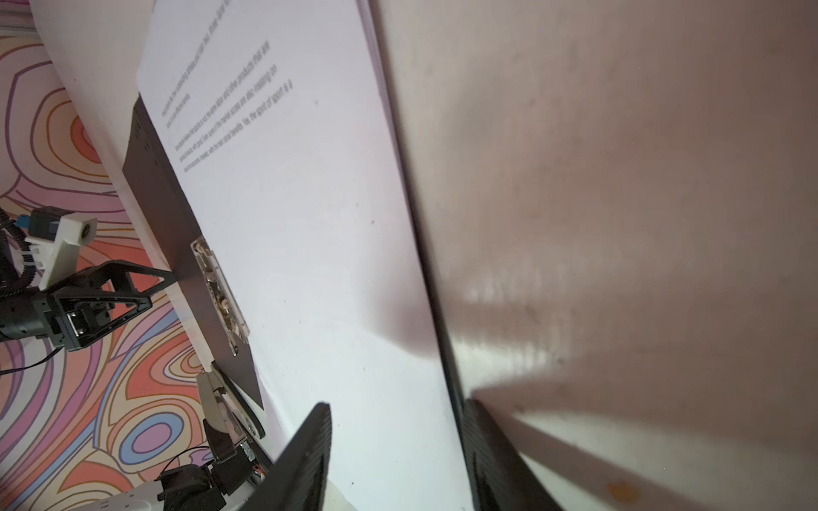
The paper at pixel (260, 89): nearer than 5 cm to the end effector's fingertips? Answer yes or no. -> No.
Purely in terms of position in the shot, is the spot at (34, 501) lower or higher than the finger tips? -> Lower.
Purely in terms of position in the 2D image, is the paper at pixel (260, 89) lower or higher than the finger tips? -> Higher.
